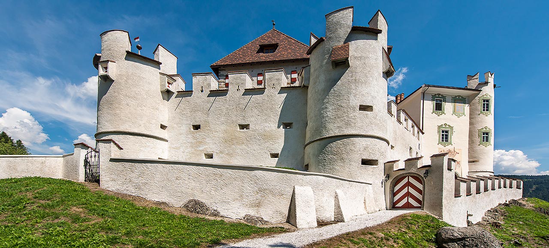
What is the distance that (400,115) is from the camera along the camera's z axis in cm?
2431

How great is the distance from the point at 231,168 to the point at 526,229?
19.8m

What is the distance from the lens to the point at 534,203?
32031 mm

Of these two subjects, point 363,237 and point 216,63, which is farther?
point 216,63

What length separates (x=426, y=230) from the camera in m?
14.5

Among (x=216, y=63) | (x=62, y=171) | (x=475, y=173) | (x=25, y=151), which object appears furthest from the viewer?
(x=25, y=151)

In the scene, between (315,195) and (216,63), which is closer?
(315,195)

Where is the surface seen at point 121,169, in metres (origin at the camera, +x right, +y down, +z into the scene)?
(-6.97, 2.06, 16.06)

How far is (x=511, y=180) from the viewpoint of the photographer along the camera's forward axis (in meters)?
33.2

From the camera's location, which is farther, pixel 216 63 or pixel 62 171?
pixel 216 63

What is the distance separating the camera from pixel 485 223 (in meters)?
23.7

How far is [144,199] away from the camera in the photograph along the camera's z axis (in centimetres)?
1534

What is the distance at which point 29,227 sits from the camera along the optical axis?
10312 millimetres

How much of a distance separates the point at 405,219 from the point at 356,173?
10.7 feet

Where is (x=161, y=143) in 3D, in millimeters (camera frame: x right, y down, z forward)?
(-7063, 1215, 21938)

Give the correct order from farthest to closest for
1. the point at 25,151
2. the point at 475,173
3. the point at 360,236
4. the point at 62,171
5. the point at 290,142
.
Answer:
the point at 25,151
the point at 475,173
the point at 290,142
the point at 62,171
the point at 360,236

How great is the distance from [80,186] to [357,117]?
13.4 meters

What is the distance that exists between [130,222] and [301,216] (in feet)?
20.4

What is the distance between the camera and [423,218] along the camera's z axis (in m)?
15.8

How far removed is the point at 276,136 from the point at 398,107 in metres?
20.7

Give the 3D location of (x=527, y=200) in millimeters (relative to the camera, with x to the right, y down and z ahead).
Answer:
(24057, 7231, 33469)

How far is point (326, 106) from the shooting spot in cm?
1883

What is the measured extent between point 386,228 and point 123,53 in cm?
1703
